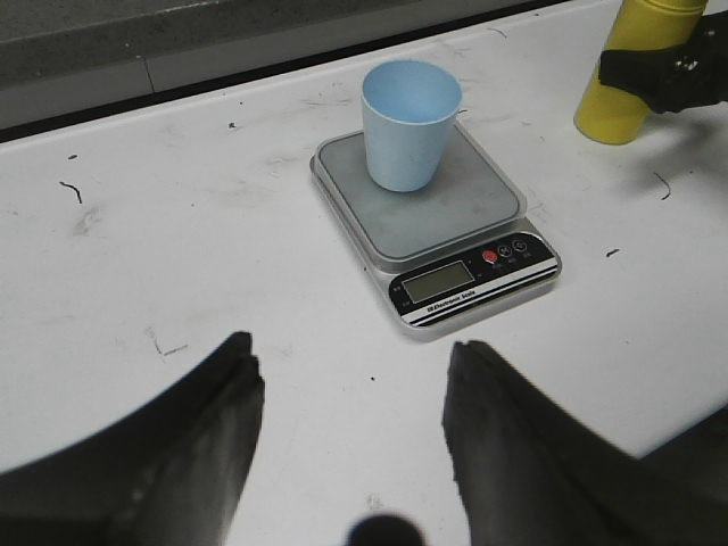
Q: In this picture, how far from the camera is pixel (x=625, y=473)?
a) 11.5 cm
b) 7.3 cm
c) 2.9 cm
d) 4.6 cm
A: b)
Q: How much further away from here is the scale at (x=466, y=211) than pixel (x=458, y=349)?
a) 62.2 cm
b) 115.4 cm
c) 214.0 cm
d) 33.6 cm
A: d)
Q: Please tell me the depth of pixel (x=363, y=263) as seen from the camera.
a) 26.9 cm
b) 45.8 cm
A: b)
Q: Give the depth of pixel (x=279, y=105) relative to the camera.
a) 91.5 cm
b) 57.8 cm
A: b)
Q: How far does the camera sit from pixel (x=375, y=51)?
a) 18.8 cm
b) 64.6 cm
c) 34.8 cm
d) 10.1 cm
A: b)
